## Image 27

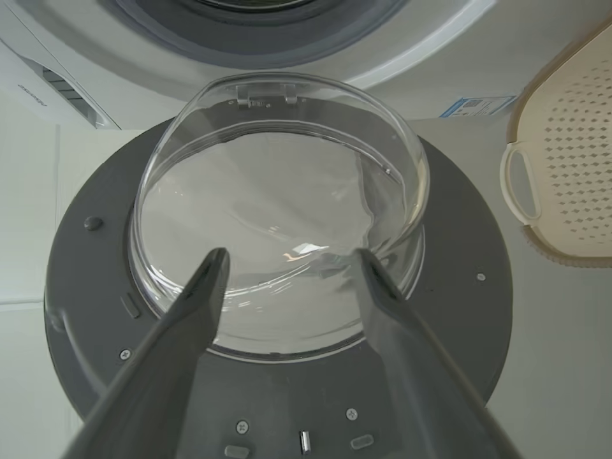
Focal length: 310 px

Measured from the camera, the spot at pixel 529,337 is 53.4 centimetres away.
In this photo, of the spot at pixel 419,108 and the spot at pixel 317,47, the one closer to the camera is the spot at pixel 317,47.
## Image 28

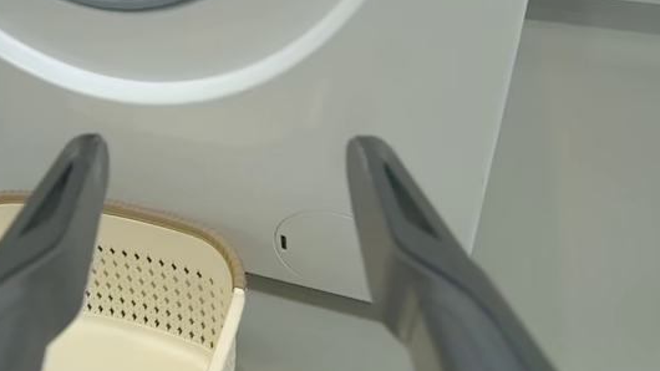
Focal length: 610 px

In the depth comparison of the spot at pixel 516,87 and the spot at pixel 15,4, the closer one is the spot at pixel 15,4.
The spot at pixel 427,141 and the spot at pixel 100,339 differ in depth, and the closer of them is the spot at pixel 427,141.
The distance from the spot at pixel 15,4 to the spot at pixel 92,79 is 8.3 centimetres.
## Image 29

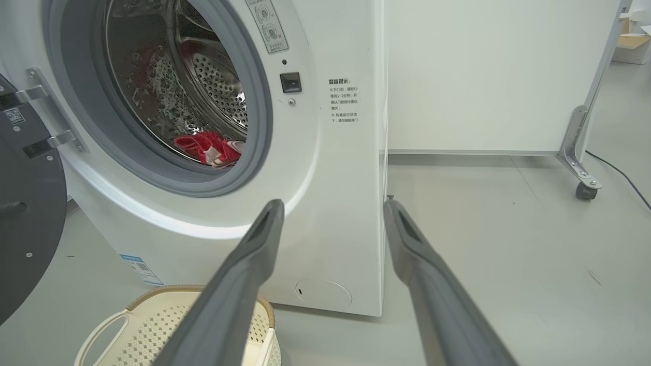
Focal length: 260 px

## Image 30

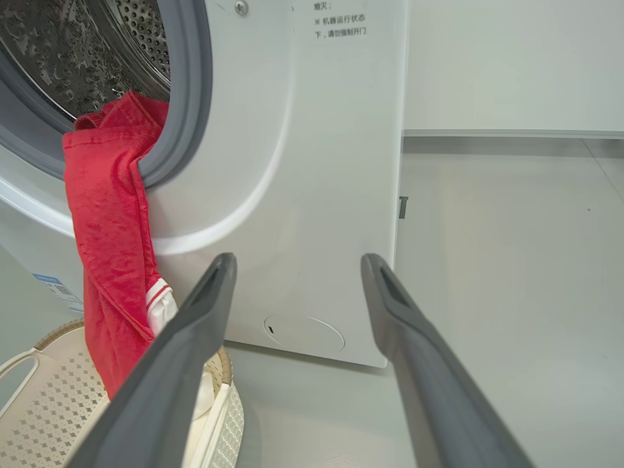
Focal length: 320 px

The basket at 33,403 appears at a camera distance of 32.7 centimetres.
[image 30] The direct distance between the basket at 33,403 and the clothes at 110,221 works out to 25.3 centimetres.
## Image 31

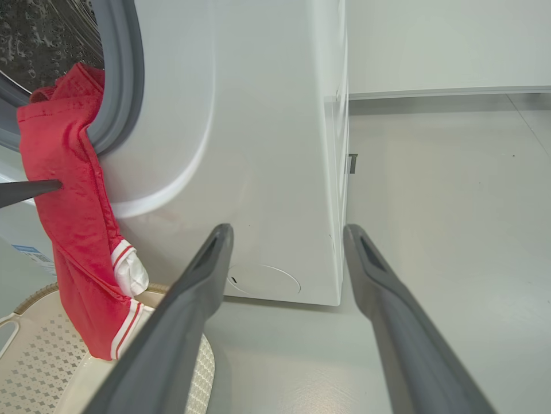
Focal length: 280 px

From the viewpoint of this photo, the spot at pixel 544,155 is 58.7 centimetres away.
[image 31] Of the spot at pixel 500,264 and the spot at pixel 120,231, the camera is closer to the spot at pixel 120,231.
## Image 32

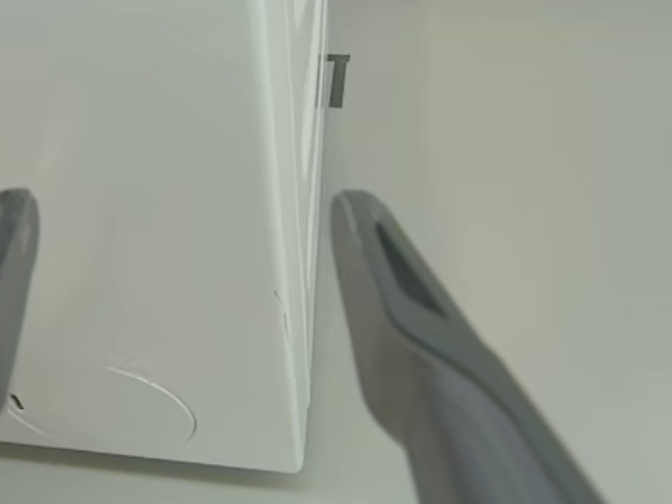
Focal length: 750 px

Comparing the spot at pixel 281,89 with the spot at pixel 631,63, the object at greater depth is the spot at pixel 631,63.
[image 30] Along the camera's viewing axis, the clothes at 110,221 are 28.8 centimetres out.
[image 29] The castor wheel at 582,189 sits 67.7 centimetres from the camera.
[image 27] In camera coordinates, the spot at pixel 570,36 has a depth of 31.2 centimetres.
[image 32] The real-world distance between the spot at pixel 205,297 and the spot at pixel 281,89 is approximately 9.3 centimetres.
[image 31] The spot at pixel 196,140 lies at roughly 25.3 centimetres from the camera.
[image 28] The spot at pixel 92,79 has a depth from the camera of 45.4 centimetres.
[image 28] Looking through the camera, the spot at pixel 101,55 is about 44.4 centimetres away.
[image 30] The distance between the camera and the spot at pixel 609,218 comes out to 61.3 centimetres.
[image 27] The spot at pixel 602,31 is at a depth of 30.4 centimetres.
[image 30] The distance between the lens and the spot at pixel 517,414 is 37.7 centimetres.
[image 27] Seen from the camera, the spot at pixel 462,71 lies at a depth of 36.1 centimetres.
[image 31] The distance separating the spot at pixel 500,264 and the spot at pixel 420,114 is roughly 48.5 centimetres.
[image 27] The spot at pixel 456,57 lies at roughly 34.4 centimetres from the camera.
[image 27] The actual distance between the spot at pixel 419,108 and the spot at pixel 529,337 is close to 42.0 centimetres.
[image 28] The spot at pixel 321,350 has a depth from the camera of 54.7 centimetres.
